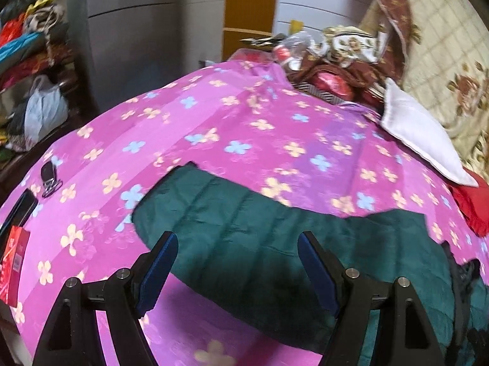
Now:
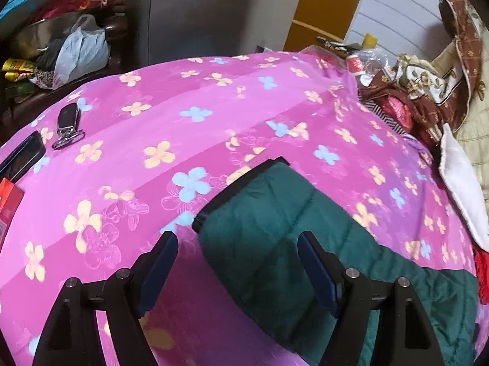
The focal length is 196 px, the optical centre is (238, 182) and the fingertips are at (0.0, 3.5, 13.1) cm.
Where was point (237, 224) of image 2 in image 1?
[153, 214]
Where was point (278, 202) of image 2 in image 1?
[180, 193]
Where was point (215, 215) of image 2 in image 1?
[139, 210]
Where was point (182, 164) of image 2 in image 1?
[126, 185]
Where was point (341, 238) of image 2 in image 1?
[235, 208]
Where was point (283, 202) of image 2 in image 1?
[184, 192]
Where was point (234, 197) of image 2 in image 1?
[149, 196]
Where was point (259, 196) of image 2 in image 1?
[166, 191]
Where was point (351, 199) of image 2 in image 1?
[261, 176]
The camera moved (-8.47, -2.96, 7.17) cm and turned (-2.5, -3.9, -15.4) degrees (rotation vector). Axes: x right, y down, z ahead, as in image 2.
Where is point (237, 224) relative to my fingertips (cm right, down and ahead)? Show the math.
In image 1: (153, 214)
Lens distortion: too large to triangulate
Estimated depth ~ 13.7 cm
Right of the camera ~ 0.0 cm
Down from the camera ~ 3.1 cm
From the fingertips = (right, down, depth) - fingertips = (0.0, 3.1, 13.7) - (0.0, 3.5, 13.1) = (0.0, -0.4, 0.6) cm
Between the fingers? maybe
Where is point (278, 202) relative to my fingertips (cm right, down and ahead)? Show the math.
In image 1: (180, 193)
Lens distortion: small
Corrected for the turn = (180, 193) rotated by (2.5, 3.9, 15.4) degrees = (194, 171)
Shift in x = 194 - 278 = -84 px
Pixels from centre = 194 - 238 = -44 px
Depth = (focal length * move right - pixels from centre * move ahead) / shift = (196 * (-8.47) - (-44) * 7.17) / (-84) = (-1660.12 - (-315.48)) / (-84) = -1344.64 / (-84) = 16.0 cm
Right of the camera ~ 3.4 cm
Down from the camera ~ 1.7 cm
From the fingertips = (right, down, depth) - fingertips = (3.4, 1.7, 16.0) - (0.0, 3.5, 13.1) = (3.4, -1.8, 2.9) cm
Between the fingers? no
